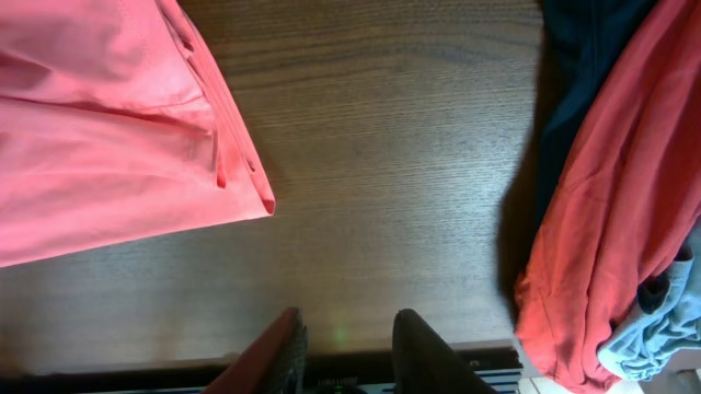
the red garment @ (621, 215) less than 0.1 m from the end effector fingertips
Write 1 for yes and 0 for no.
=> 0
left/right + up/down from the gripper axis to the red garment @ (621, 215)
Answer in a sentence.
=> Aligning the claw with the red garment @ (621, 215) in gripper coordinates takes 0.177 m to the right and 0.035 m down.
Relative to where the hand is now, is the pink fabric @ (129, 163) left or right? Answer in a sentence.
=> The pink fabric @ (129, 163) lies to the gripper's left.
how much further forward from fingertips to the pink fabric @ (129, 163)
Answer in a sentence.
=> Projected onto the approach axis, the distance from the fingertips to the pink fabric @ (129, 163) comes to 0.174 m.
